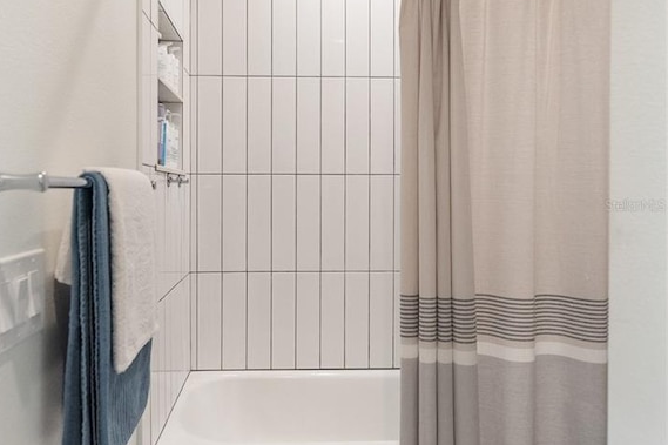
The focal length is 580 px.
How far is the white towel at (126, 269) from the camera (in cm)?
98.5
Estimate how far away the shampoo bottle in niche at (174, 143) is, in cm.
199.4
